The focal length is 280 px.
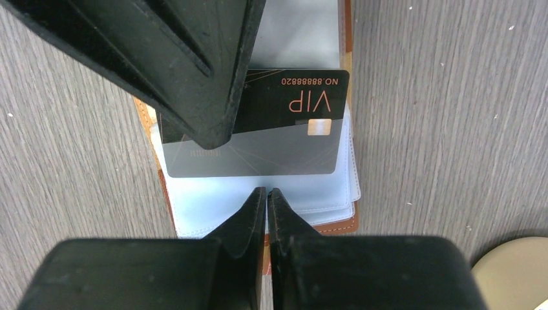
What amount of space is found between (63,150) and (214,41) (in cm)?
11.2

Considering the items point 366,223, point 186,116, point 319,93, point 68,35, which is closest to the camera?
point 68,35

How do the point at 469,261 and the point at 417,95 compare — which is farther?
the point at 469,261

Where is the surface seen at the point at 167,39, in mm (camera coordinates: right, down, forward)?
(-30, -35, 81)

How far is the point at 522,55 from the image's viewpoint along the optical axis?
14.1cm

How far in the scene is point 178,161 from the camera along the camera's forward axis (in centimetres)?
13.5

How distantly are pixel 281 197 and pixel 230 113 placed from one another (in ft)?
0.14

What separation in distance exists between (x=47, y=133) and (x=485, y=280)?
10.36 inches

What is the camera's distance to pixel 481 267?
17.8cm

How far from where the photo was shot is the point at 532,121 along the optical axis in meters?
0.15

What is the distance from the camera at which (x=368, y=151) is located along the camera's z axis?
154 mm

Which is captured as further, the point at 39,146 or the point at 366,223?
the point at 366,223

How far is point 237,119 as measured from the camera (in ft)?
0.42

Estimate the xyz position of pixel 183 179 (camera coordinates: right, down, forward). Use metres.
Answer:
(-0.044, 0.010, 0.140)

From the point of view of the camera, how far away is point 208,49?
0.278 ft

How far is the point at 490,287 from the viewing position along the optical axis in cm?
16.7

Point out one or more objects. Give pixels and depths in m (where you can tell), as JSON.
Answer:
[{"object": "clear sleeve", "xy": [214, 206]}, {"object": "black credit card", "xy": [285, 129], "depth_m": 0.132}]

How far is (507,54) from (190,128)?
0.16 m
